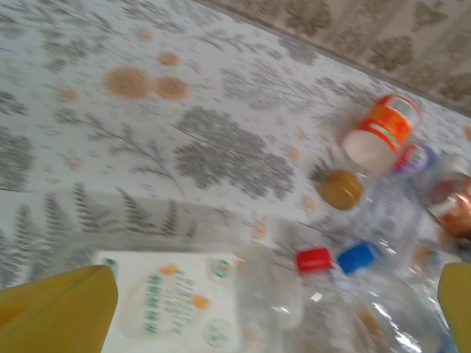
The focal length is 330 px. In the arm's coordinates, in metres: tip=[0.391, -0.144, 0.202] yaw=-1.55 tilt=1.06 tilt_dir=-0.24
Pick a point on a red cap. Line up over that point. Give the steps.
Red cap: at (311, 260)
Where the gripper would land: (187, 322)
Error right in the image ≈ 0.094 m
Error up in the image ≈ 0.049 m
Image right, in the arm's axes = (cos(yaw), sin(yaw)) = (cos(-1.55), sin(-1.55)) = (0.021, -1.000)
Image up, in the arm's axes = (-sin(yaw), cos(yaw)) = (1.000, 0.021)
Move = error right × image right + error up × image up = 0.094 × (0.021, -1.000) + 0.049 × (1.000, 0.021) = (0.051, -0.093) m
New position = tip + move = (0.391, -0.144) + (0.051, -0.093) = (0.442, -0.237) m
Distance to move = √(0.051² + (-0.093)²) = 0.106 m
Lined up before the move (within 0.02 m)? 0.106 ≥ 0.02, so no
